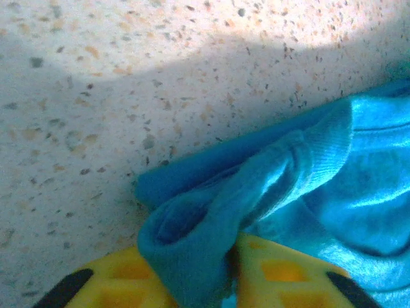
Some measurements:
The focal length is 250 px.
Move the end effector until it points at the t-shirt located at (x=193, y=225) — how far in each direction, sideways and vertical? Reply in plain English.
Roughly 5 millimeters to the left and 18 millimeters up.
